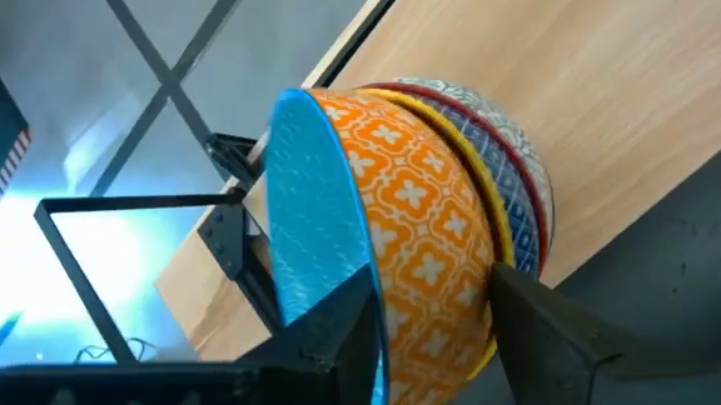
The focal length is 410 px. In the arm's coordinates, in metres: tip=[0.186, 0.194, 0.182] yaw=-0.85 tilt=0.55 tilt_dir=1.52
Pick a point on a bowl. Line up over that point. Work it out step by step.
Bowl: pixel (398, 218)
Spot straight below the gripper: (437, 279)
Gap right in the image ≈ 0.000 m
Gap up in the image ≈ 0.016 m
Image right, in the arm's axes = (cos(yaw), sin(yaw)) = (cos(-0.85), sin(-0.85)) = (0.660, -0.751)
Image up, in the arm's axes = (-sin(yaw), cos(yaw)) = (0.751, 0.660)
Move = gap right · image right + gap up · image up = 0.000 · (0.660, -0.751) + 0.016 · (0.751, 0.660) = (0.012, 0.011) m
New position = tip + move = (0.186, 0.194) + (0.012, 0.011) = (0.198, 0.205) m
Distance to move = √(0.012² + 0.011²) = 0.016 m
Lined up to begin with (within 0.02 m)? 0.016 < 0.02, so yes
